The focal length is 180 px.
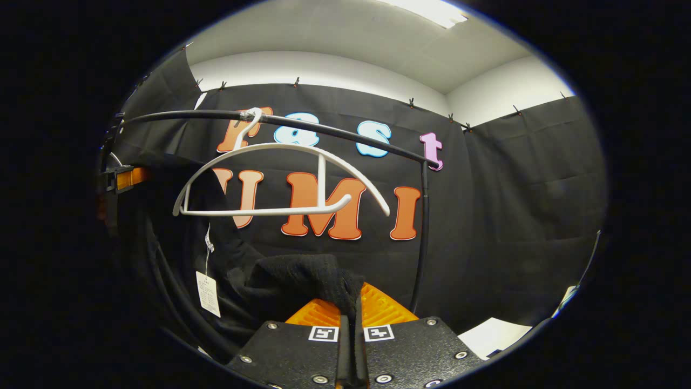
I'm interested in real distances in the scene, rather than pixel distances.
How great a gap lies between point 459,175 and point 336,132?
3.581ft

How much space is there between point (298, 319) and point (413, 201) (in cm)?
89.6

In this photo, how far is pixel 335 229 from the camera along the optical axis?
2.590ft

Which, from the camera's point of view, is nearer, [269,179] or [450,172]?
[269,179]

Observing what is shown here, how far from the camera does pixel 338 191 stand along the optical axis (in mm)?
825

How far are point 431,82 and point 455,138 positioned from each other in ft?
6.056

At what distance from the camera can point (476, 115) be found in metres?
1.566

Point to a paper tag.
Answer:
(208, 293)

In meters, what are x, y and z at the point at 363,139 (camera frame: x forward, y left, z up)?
(0.330, -0.033, 0.135)

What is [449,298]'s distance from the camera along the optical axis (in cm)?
85.7

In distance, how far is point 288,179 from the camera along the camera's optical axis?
80.1cm

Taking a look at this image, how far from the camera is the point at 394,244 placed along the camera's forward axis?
826mm

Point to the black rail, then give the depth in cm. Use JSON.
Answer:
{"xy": [302, 125], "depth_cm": 27.3}

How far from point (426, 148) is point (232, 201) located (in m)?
1.163

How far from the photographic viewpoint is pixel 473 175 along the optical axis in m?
1.072

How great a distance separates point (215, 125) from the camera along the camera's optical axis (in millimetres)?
693

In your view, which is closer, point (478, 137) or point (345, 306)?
point (345, 306)

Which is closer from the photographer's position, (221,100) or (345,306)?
(345,306)

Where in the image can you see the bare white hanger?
(280, 178)

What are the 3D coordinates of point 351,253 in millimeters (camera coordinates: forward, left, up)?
(778, -22, -291)
